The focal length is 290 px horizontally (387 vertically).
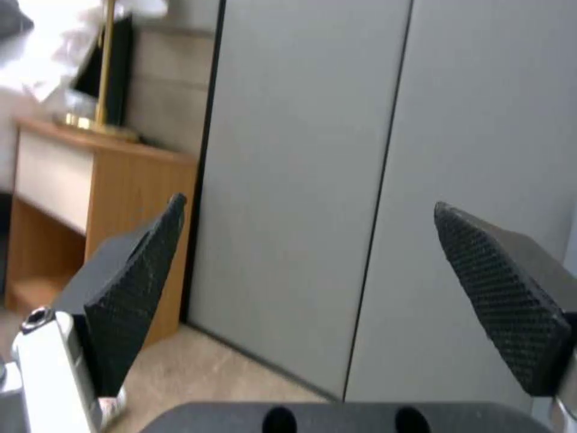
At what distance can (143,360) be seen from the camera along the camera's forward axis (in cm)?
79.8

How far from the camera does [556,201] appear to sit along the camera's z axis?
0.618m

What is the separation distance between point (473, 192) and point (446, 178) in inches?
2.44

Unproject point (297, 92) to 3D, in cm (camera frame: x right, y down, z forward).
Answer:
(2.4, -26.2, 82.9)

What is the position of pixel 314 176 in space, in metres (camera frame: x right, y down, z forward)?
(0.070, -0.082, 0.816)

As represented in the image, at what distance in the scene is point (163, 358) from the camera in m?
0.821

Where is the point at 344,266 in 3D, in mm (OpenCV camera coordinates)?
(147, 102, 791)

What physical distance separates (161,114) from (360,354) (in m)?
0.865

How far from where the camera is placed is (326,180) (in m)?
0.803

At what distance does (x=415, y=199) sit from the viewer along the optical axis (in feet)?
2.364

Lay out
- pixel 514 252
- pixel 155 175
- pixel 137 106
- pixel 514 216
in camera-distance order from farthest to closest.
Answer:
pixel 137 106 → pixel 155 175 → pixel 514 216 → pixel 514 252

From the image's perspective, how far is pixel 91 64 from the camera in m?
1.016

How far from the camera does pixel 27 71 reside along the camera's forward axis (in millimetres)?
821

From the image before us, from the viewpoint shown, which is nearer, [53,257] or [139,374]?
[139,374]

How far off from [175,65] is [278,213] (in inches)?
20.90

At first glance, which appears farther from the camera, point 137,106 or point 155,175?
point 137,106

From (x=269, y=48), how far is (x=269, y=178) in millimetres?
285

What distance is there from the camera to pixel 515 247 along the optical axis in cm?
8.9

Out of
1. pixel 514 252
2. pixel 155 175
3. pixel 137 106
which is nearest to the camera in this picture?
pixel 514 252

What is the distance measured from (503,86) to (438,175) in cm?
19.6

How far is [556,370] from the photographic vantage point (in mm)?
71

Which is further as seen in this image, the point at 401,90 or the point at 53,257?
the point at 53,257

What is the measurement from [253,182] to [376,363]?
1.676 feet
